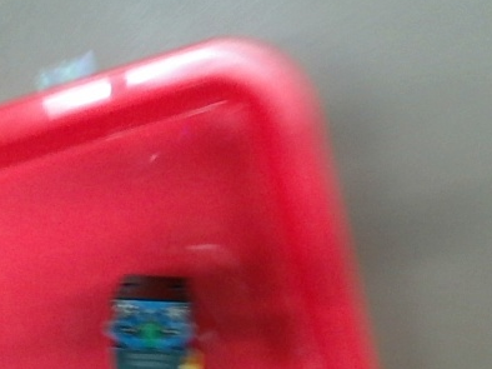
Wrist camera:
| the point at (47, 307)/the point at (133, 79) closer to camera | The point at (133, 79). |
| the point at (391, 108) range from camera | 9 in. |
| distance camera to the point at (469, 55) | 9 in. |
